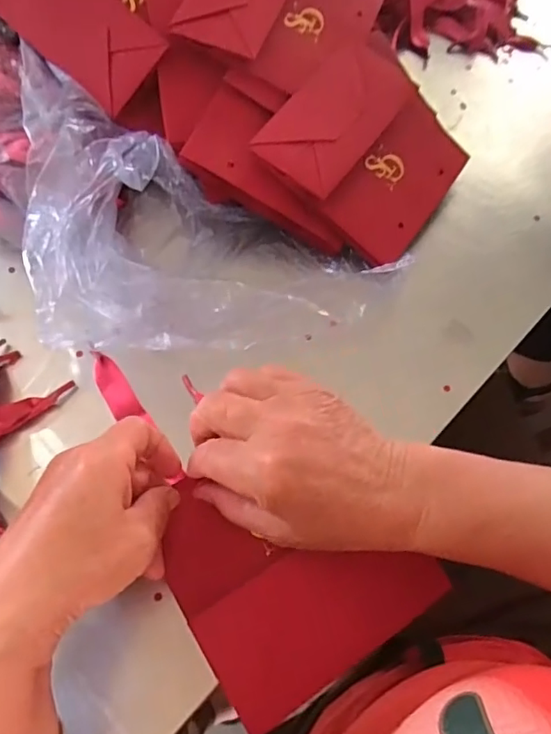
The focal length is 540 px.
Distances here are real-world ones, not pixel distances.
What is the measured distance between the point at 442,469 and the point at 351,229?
8.28 inches

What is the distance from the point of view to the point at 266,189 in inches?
16.11

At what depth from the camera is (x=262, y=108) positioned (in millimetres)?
416

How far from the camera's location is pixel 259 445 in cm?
26.3

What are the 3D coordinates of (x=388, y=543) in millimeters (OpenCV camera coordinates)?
(57, 89, 270)

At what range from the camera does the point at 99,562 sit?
24.5cm

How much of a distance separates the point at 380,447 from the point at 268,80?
0.303 m

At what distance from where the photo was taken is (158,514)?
0.935ft

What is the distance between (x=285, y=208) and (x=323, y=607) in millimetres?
280

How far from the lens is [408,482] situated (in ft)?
0.891

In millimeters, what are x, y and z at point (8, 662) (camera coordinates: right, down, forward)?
(-109, 121, 220)

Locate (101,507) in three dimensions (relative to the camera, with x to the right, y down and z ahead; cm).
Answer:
(-8.2, 6.6, 25.2)

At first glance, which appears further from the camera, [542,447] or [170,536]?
[542,447]

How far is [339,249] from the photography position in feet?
1.383

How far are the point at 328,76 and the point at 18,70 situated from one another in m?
0.248

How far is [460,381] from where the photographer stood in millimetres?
382

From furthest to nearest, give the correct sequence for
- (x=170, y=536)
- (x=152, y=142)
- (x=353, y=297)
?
(x=353, y=297)
(x=152, y=142)
(x=170, y=536)

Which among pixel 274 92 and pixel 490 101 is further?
pixel 490 101

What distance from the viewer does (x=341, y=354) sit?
39.3 centimetres

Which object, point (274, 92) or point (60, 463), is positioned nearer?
point (60, 463)

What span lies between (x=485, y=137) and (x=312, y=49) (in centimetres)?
18.5

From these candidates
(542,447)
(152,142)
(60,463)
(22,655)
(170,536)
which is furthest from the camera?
(542,447)

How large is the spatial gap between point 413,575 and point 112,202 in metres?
0.326
